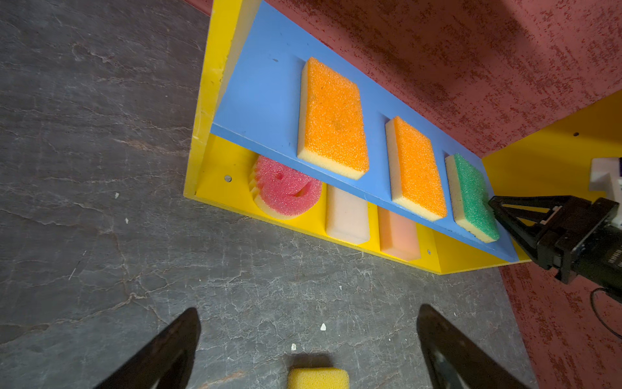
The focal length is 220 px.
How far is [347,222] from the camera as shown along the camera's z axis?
34.2 cm

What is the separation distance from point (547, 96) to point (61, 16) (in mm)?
960

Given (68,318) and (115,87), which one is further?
(115,87)

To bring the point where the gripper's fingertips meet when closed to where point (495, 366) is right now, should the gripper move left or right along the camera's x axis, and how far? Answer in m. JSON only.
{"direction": "right", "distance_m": 0.054}

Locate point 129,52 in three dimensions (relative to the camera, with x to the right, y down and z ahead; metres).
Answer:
(-0.253, -0.185, 0.308)

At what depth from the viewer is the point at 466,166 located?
0.34 m

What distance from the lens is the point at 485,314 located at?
0.51 metres

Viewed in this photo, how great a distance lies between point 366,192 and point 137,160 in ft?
0.88

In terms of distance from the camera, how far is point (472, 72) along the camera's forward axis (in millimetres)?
510

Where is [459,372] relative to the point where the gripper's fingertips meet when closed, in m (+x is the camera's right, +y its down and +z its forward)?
(0.049, 0.002, -0.025)

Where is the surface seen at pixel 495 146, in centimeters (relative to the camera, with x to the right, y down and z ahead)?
(61.1, -14.2, 71.5)

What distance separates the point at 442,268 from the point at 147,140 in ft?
1.85

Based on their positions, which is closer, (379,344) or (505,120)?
(379,344)

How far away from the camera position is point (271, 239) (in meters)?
0.31

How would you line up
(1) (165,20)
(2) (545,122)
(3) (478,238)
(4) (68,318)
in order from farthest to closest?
(2) (545,122)
(1) (165,20)
(3) (478,238)
(4) (68,318)

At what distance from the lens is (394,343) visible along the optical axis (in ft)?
1.15

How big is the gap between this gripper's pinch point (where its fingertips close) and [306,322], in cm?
22.5

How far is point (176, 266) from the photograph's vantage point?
0.24 m

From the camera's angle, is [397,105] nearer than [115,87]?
No

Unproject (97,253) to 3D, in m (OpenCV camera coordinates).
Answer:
(-0.205, 0.055, 0.212)

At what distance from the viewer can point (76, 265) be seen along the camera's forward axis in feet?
0.66

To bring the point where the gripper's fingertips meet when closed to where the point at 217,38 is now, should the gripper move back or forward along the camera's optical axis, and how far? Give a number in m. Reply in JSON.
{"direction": "forward", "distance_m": 0.022}

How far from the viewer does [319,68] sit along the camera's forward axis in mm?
234

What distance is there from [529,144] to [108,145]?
650mm

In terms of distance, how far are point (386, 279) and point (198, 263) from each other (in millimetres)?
310

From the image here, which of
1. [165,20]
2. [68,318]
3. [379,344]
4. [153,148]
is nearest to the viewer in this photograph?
[68,318]

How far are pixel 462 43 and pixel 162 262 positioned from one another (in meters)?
0.64
